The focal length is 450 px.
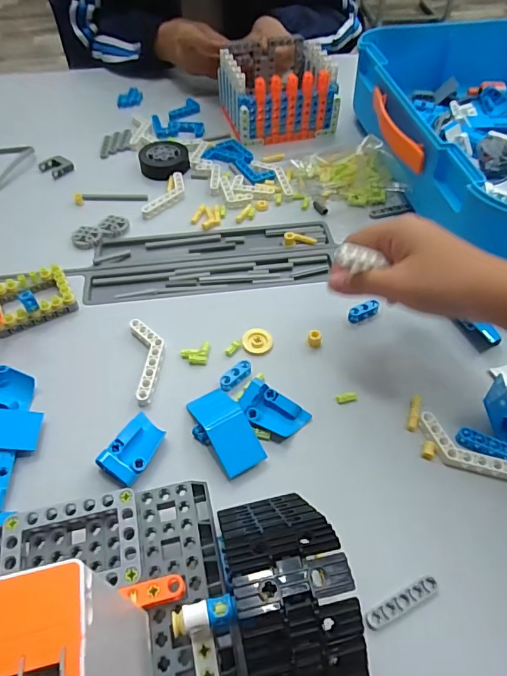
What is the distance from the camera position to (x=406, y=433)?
0.336 m

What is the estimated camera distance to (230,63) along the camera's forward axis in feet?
1.805

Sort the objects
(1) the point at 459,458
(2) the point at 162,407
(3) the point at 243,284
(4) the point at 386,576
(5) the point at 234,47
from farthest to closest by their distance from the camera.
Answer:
1. (5) the point at 234,47
2. (3) the point at 243,284
3. (2) the point at 162,407
4. (1) the point at 459,458
5. (4) the point at 386,576

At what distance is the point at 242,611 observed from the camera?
0.177 m

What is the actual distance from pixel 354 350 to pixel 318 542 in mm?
212

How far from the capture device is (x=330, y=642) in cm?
17.8

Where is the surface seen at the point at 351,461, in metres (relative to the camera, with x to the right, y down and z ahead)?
(0.071, 0.090, 0.328)

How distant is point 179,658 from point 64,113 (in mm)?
652

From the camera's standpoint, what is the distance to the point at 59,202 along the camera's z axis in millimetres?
501

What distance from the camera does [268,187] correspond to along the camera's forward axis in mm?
513

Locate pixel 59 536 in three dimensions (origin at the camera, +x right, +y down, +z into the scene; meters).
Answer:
(-0.107, 0.110, 0.251)

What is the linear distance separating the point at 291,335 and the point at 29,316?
22.5 centimetres

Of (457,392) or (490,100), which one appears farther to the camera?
(490,100)

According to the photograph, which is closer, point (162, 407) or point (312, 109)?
point (162, 407)

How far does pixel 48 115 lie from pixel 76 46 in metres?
0.214

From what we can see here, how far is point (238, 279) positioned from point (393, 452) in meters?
0.209

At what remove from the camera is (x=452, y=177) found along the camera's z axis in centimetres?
41.0

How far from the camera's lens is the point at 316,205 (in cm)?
49.7

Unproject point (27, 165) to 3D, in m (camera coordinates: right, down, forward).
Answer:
(-0.270, -0.206, 0.540)

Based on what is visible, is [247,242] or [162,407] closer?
[162,407]

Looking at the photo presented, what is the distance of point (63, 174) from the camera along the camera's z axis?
21.06 inches

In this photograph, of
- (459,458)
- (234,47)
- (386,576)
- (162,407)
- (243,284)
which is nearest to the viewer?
(386,576)
